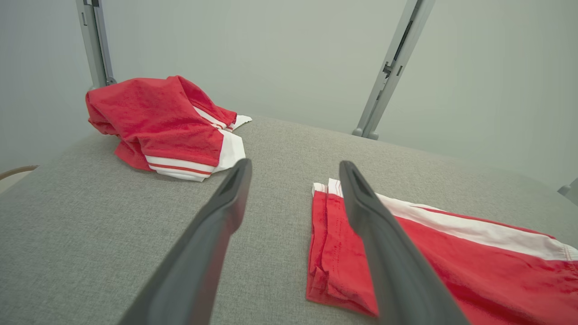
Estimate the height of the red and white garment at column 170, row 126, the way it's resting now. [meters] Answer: 0.097
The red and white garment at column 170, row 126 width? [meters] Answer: 0.122
